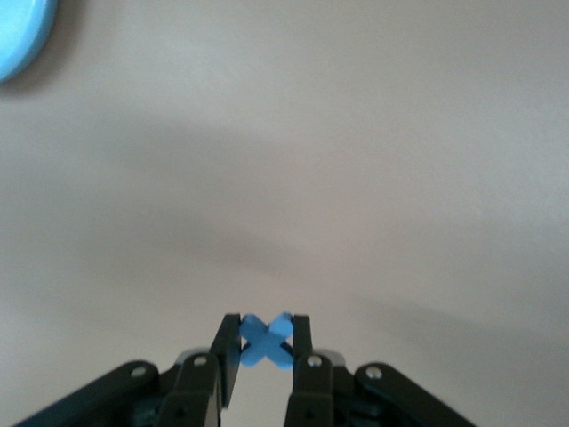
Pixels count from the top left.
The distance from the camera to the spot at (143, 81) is 0.280 meters.
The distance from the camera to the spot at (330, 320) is 0.281 meters.
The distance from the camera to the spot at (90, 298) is 0.332 meters.
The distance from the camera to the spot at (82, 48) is 0.287 meters.
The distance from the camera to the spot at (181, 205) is 0.292 meters.
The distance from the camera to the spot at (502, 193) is 0.237 meters.
